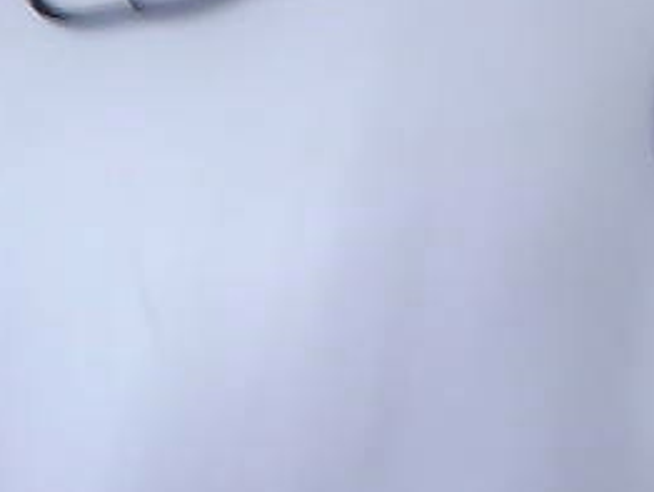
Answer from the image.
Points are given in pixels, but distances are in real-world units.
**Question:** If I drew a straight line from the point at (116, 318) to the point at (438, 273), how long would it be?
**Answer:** 10.3 centimetres

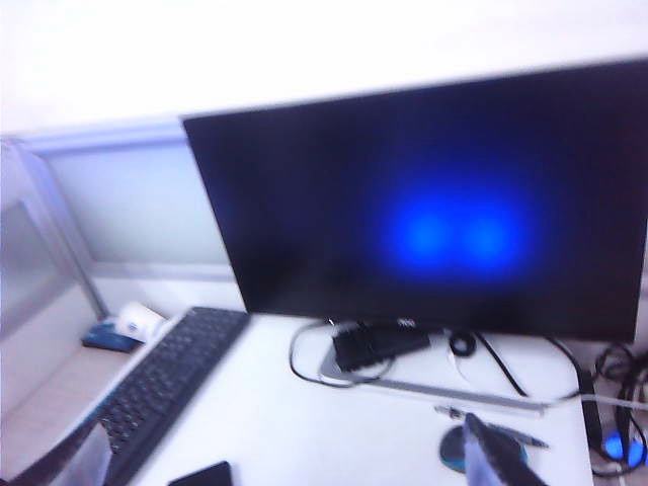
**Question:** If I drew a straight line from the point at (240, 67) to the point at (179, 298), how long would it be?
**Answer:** 47.9 centimetres

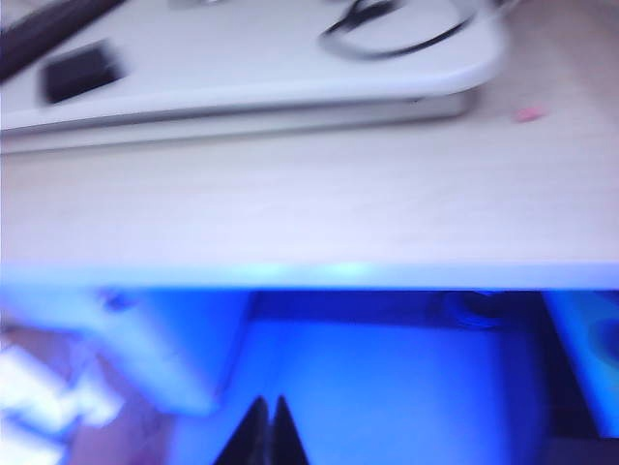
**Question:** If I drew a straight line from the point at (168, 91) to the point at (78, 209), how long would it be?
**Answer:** 13.3 centimetres

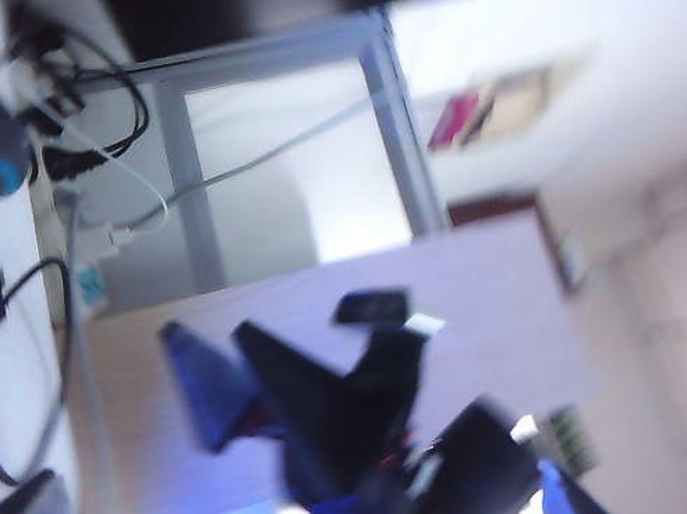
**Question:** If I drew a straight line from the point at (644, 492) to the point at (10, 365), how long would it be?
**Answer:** 286.0 centimetres

